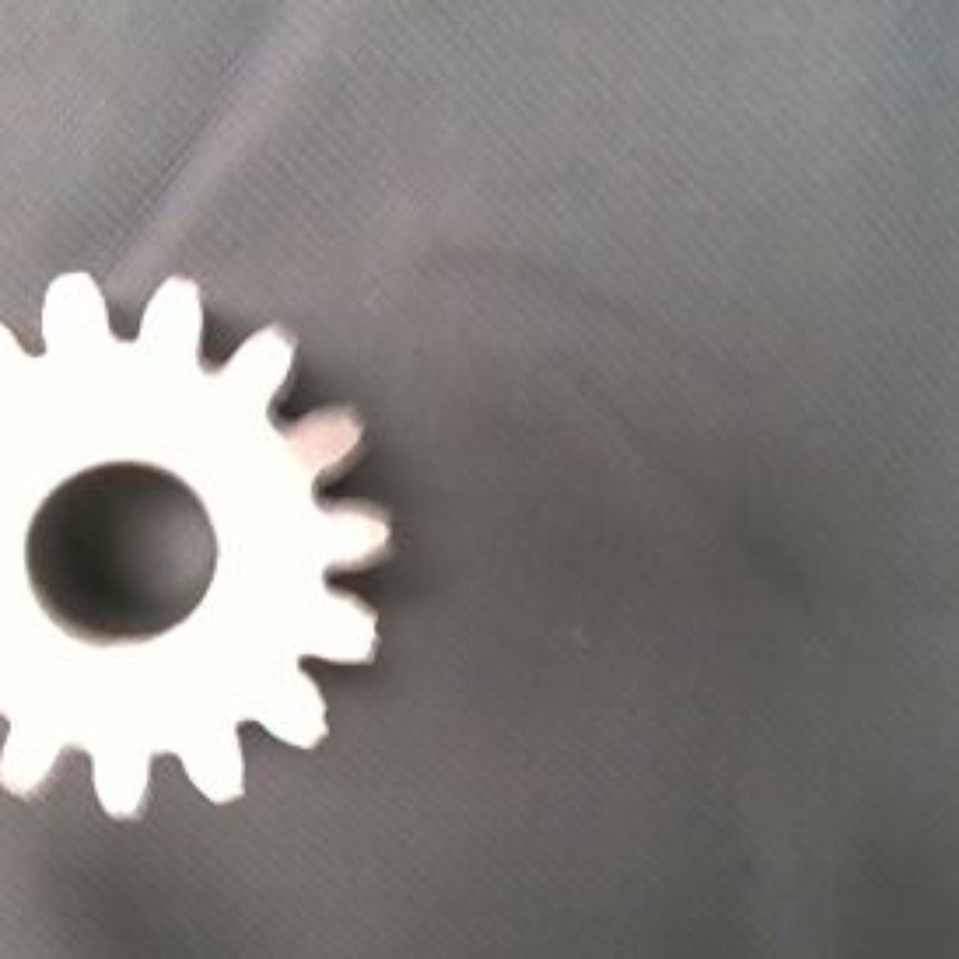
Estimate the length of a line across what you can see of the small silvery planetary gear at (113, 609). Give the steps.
True span ~ 3.6 cm
Endpoints: (101, 801), (131, 340)
Apparent span = sqrt((131 - 101)**2 + (801 - 340)**2) = 462 px
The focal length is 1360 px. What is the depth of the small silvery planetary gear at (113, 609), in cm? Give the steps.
Distance from the camera = focal length * true span / apparent span = 1360 * 3.6 / 462 = 10.6 cm
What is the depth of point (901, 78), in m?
0.123
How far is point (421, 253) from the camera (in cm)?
12.3
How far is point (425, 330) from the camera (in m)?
0.125
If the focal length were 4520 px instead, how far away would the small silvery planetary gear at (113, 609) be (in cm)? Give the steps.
Distance from the camera = focal length * true span / apparent span = 4520 * 3.6 / 462 = 35.2 cm
